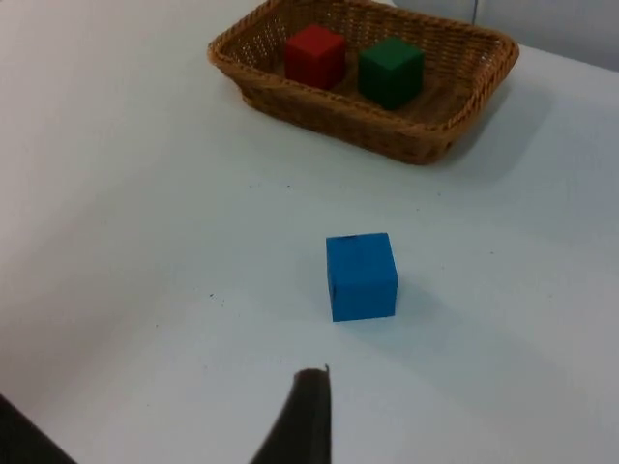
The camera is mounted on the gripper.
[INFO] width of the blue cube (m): 0.051
